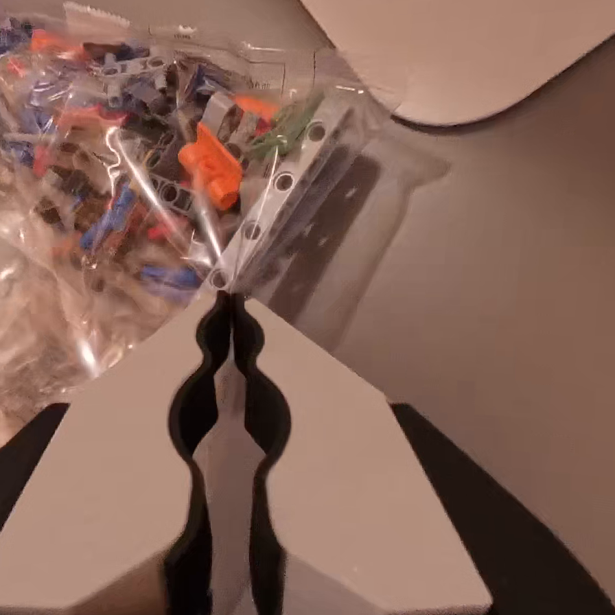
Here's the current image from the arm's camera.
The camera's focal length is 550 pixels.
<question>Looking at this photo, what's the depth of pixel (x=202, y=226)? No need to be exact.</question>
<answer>around 17 centimeters</answer>
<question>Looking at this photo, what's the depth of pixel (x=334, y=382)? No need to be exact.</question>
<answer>around 10 centimeters</answer>
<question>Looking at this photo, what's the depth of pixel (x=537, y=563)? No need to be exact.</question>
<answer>around 7 centimeters</answer>
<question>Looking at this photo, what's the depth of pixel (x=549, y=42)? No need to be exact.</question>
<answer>around 16 centimeters</answer>
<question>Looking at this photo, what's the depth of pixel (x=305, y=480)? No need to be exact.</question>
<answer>around 8 centimeters</answer>
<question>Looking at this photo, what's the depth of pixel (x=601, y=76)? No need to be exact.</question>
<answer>around 16 centimeters</answer>
